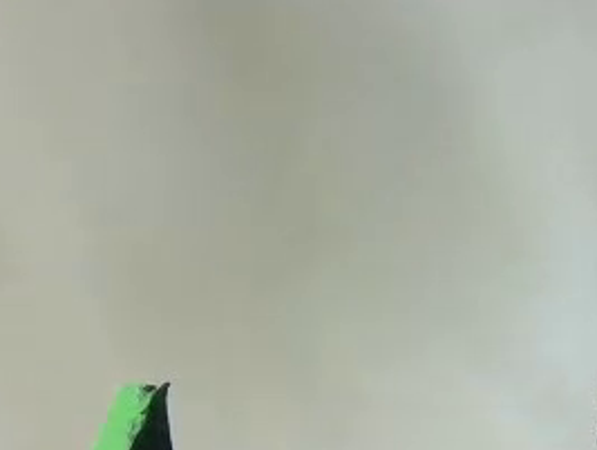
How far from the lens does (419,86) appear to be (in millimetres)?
297

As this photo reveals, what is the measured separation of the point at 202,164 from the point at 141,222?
0.034 m

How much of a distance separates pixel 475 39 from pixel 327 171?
0.075 m

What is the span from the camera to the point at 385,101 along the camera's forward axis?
299 millimetres

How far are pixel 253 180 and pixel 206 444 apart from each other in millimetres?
110

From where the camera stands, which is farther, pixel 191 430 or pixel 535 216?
pixel 191 430

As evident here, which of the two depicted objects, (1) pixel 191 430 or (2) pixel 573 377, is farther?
(1) pixel 191 430

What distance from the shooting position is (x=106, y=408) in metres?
0.328

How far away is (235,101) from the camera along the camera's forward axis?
306mm

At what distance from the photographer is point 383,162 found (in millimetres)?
302

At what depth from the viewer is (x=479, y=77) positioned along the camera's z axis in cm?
29.4

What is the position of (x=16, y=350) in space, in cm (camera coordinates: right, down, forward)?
(-12.1, 5.4, 33.0)

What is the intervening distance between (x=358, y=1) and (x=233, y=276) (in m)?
0.116

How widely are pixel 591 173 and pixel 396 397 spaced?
115mm

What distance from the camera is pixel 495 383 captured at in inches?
12.07

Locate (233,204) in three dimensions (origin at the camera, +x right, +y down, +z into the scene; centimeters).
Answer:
(-2.5, -0.8, 31.1)

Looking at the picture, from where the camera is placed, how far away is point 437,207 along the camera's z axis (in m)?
0.301

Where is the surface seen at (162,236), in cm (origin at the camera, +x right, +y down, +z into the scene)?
(-5.4, 0.5, 31.6)

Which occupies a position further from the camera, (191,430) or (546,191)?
(191,430)

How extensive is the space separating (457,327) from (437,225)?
0.134ft

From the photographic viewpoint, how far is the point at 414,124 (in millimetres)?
299
